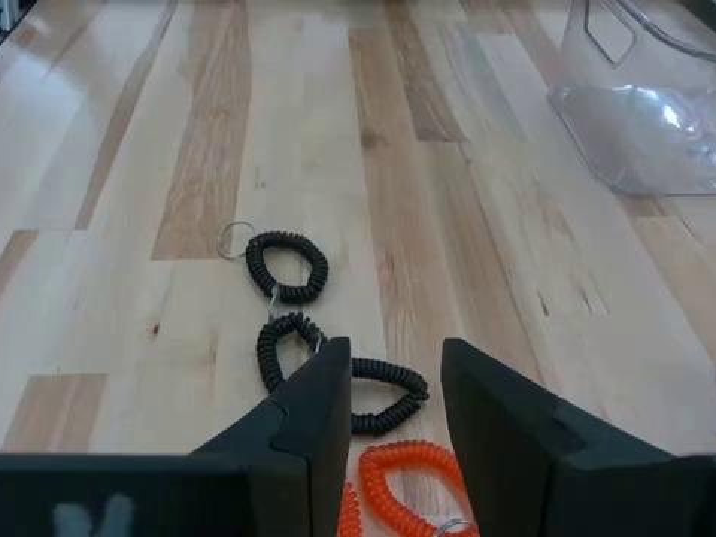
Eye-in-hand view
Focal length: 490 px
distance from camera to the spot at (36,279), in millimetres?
Around 266 mm.
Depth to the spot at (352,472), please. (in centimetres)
Its depth is about 20.9 cm.
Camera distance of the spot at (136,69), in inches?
Around 16.3 in.
